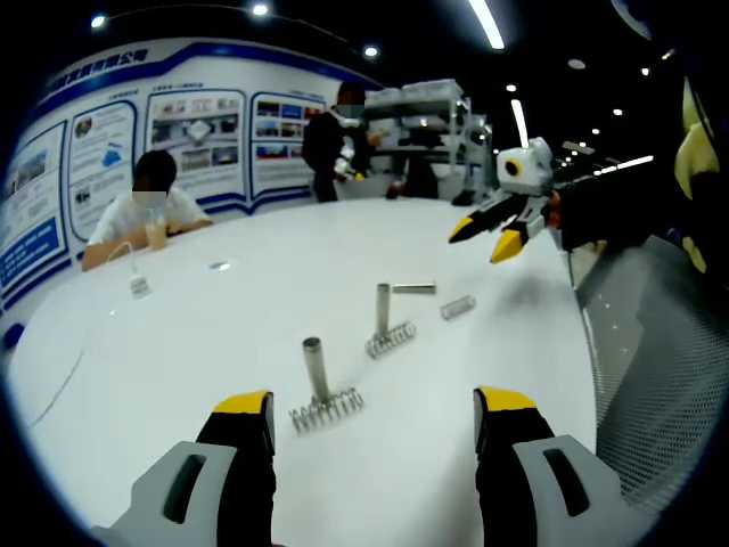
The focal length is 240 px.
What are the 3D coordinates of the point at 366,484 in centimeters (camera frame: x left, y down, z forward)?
(0.2, 11.9, 10.3)

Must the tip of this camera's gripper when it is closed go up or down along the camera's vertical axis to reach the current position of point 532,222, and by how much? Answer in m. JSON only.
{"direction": "up", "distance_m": 0.125}

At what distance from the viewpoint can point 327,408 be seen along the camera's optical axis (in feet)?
0.51

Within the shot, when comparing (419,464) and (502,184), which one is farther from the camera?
(502,184)

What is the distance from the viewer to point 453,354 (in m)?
0.21

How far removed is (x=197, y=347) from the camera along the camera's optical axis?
203mm

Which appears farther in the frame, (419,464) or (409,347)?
(409,347)

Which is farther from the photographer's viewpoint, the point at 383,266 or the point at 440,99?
the point at 440,99

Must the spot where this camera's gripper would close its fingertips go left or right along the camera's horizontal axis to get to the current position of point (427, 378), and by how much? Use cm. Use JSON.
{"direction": "right", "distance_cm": 4.5}

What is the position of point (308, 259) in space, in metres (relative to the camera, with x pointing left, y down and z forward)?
(0.115, -0.039, 0.444)

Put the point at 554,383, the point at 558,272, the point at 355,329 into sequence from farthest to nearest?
the point at 558,272 > the point at 355,329 > the point at 554,383

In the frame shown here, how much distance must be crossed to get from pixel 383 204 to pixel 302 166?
1693mm

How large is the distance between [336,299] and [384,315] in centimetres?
10.6

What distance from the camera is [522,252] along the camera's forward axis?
51.6cm

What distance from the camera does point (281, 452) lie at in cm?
11.9

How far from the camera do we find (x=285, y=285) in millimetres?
341

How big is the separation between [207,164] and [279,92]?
41.85 inches

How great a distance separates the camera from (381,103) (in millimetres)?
2263

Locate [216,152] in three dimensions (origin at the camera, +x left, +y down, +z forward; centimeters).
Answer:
(135.2, -113.4, 161.0)

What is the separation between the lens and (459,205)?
1254mm

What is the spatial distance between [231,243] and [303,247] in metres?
0.23

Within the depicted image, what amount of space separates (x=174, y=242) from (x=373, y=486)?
0.90 meters

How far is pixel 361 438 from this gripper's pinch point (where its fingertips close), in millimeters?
50

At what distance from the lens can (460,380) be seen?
18.0 cm

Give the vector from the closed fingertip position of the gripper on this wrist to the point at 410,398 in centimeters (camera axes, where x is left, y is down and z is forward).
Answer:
(-2.8, 3.2, 5.1)

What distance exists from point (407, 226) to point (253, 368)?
0.63 meters

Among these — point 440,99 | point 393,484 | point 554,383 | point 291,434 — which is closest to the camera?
point 393,484
